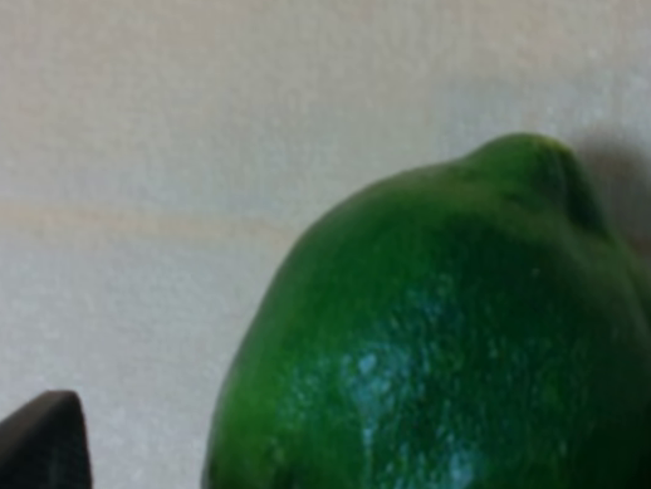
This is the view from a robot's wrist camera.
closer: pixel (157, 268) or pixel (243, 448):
pixel (243, 448)
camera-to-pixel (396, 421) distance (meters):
0.09
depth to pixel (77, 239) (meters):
0.17
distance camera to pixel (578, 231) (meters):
0.10
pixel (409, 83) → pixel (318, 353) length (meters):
0.06
